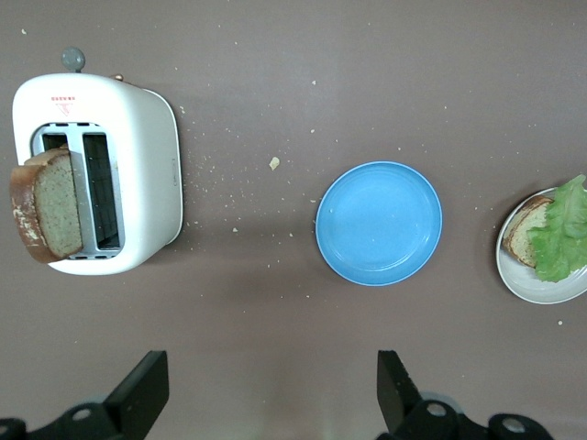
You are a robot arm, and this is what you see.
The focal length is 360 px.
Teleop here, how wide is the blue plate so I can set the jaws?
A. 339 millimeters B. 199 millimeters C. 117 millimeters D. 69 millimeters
B. 199 millimeters

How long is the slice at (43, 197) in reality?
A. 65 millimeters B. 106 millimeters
B. 106 millimeters

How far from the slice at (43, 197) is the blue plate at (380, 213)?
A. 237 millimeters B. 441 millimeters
B. 441 millimeters

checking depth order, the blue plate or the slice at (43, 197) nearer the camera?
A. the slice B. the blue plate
A. the slice

